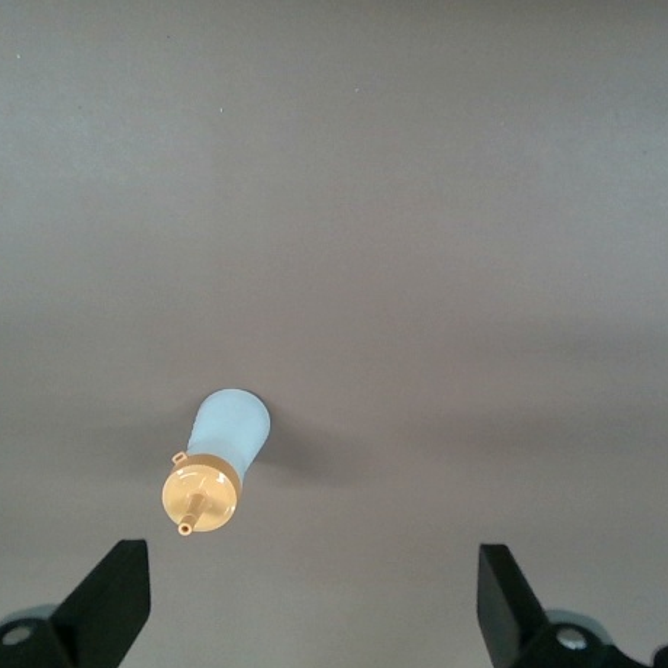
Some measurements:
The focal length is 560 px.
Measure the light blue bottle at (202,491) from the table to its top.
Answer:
It stands 18.3 cm high.
